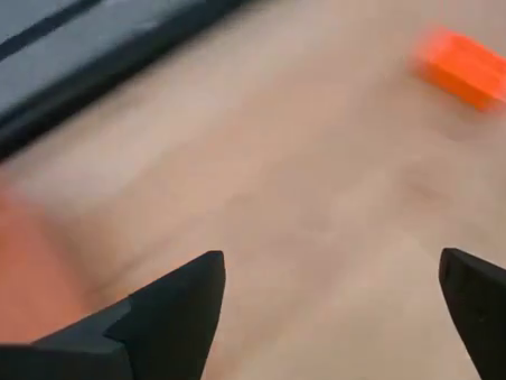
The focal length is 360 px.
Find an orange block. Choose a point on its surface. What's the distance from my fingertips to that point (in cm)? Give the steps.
Where the fingertips would meet: pixel (332, 268), depth ≈ 11.0 cm
Orange block: pixel (458, 65), depth ≈ 25.0 cm
Forward = object depth - fingertip depth = 25.0 - 11.0 = 14.0 cm
Right of the fingertips ≈ 10.1 cm
Down from the fingertips ≈ -11.6 cm
Total distance = sqrt(forward^2 + right^2 + down^2) = sqrt(14.0^2 + 10.1^2 + (-11.6)^2) = 20.8 cm
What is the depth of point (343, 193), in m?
0.242
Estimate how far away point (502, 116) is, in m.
0.260
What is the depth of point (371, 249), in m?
0.231
